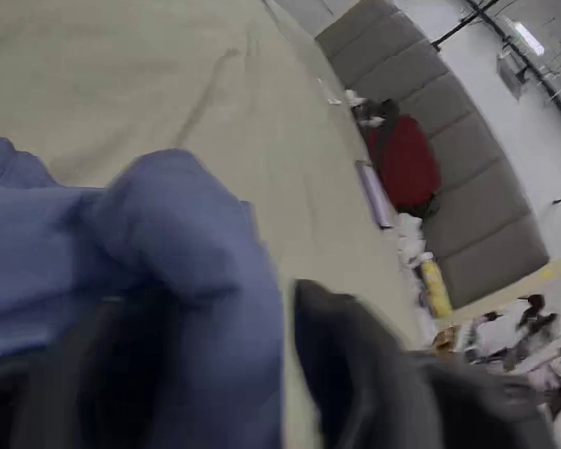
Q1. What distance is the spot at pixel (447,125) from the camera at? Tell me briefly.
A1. 754 mm or so.

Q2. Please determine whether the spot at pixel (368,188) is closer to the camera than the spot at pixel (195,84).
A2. No

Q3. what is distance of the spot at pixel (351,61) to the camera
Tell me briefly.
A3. It's roughly 940 mm from the lens.

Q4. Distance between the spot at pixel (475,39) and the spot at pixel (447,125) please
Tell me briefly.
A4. I'd say 6152 mm.

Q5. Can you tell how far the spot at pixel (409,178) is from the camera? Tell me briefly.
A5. About 720 mm from the camera.

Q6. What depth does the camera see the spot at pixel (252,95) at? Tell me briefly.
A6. About 350 mm.

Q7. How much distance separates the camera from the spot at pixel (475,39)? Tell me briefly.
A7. About 4478 mm.

